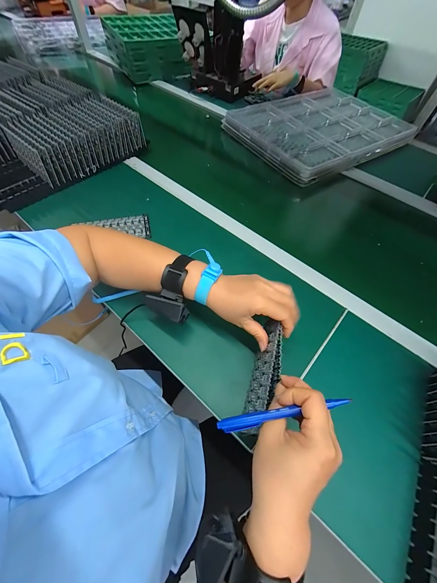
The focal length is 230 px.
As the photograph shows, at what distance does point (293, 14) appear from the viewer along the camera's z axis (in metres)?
0.949

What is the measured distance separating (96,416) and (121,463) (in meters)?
0.049

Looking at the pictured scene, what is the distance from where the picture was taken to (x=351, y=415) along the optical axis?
0.381m

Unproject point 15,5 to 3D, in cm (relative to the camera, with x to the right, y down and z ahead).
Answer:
(-122.5, -172.8, 141.7)

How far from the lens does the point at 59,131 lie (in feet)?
1.807

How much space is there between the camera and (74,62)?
1.170 metres

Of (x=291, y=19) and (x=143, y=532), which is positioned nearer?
(x=143, y=532)

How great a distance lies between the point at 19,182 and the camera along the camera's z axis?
0.552m

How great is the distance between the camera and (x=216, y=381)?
14.62 inches

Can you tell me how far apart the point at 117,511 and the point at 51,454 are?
0.232 ft

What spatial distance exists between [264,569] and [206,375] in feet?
0.704

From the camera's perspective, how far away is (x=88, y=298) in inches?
37.45

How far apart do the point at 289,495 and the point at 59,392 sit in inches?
8.85

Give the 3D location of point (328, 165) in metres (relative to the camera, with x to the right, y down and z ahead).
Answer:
(0.310, -0.357, 0.661)

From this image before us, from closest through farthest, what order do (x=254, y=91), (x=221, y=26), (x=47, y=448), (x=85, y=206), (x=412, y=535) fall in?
(x=47, y=448) → (x=412, y=535) → (x=85, y=206) → (x=221, y=26) → (x=254, y=91)

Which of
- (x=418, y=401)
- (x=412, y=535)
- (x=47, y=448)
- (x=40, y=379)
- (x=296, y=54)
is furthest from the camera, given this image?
(x=296, y=54)

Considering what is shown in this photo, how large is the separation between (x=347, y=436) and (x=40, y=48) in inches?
75.30

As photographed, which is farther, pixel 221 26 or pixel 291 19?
pixel 291 19

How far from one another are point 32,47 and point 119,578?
74.84 inches

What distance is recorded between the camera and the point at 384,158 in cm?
77.8

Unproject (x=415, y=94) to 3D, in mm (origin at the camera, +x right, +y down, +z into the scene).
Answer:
(1468, -1470, 1749)

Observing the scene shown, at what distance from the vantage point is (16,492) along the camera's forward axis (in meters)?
0.151

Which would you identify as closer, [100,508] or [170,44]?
[100,508]
